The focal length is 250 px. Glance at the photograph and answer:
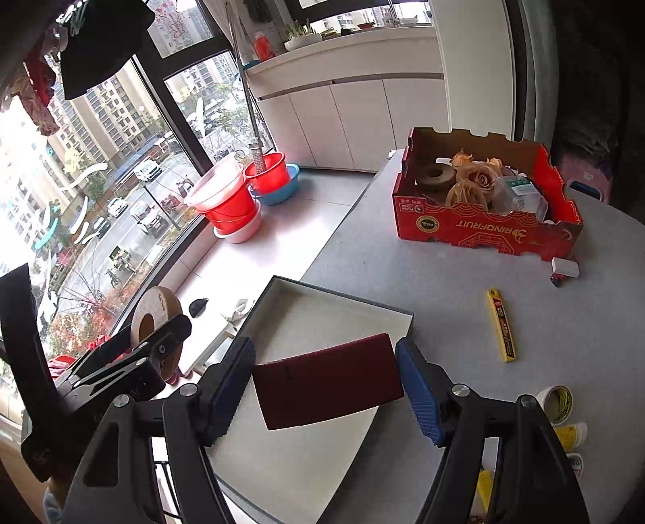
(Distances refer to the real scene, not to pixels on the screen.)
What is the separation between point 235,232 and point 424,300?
4.071 feet

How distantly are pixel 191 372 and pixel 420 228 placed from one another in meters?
1.14

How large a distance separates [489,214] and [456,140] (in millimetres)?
243

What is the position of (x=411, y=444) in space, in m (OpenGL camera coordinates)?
(0.093, -0.184, -0.213)

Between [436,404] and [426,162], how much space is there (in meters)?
0.52

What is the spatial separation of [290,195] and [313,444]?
4.874 ft

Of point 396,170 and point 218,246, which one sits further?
point 218,246

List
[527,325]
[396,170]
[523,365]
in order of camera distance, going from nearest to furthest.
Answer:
1. [523,365]
2. [527,325]
3. [396,170]

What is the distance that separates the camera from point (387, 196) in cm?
45.3

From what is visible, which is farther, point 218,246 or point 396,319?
point 218,246

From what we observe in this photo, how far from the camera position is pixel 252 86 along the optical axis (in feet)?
3.78

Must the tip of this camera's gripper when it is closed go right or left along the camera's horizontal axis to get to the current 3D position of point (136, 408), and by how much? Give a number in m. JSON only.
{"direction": "left", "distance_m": 0.068}

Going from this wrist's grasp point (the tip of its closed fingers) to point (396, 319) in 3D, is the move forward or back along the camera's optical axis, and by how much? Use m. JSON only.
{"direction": "forward", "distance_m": 0.164}

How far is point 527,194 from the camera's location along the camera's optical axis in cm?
26.5

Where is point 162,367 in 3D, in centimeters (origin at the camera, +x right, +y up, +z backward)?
(-12.1, -6.9, -14.7)

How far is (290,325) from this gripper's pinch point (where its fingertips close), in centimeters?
22.3

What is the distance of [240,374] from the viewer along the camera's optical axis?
0.293 ft

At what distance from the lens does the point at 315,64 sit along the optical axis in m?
0.89

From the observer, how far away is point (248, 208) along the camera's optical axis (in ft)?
4.31

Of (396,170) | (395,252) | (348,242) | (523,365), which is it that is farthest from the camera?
(396,170)

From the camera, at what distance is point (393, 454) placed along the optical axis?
213 mm

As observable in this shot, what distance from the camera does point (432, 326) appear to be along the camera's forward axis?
28.8cm

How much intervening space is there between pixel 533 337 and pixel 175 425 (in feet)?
1.17

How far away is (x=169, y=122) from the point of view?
1023 mm

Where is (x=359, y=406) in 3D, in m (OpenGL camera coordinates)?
(0.015, -0.056, -0.095)

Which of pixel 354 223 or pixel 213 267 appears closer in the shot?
pixel 354 223

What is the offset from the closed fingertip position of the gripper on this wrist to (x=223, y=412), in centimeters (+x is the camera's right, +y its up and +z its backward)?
(-3.5, -0.9, 6.0)
